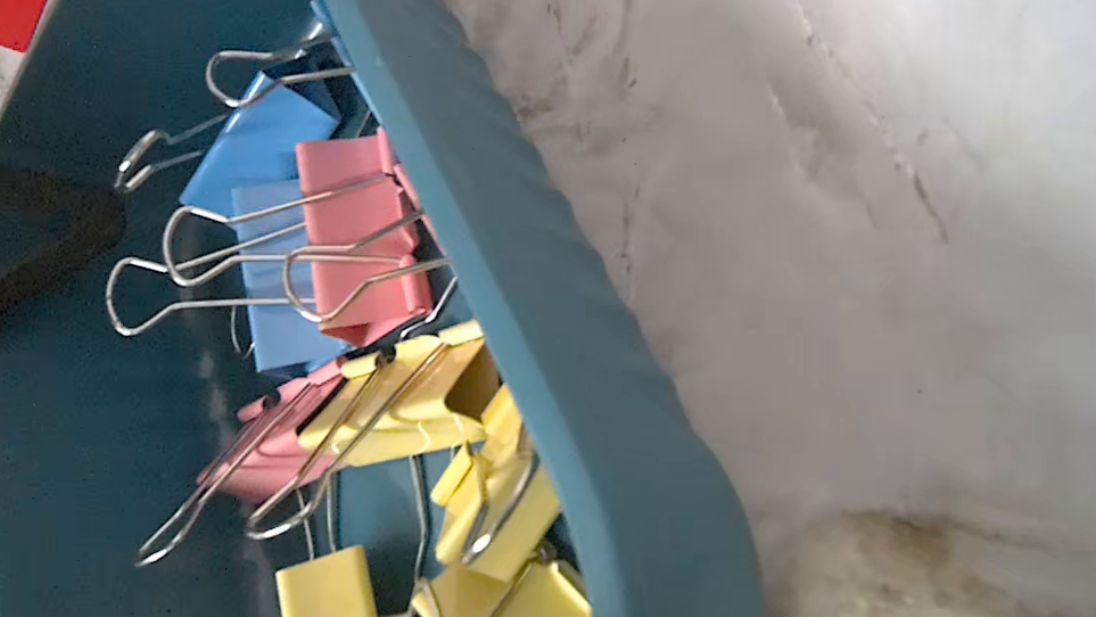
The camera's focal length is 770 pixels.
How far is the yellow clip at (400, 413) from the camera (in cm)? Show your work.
Real span ≈ 2.1 cm
Endpoints: (386, 363), (412, 454)
Apparent span = √((412 − 386)² + (454 − 363)²) = 95 px
Depth = focal length × real span / apparent span = 770 × 2.1 / 95 = 17.0 cm
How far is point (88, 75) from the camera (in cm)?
22.2
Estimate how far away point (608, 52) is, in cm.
18.2
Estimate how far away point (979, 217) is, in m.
0.131
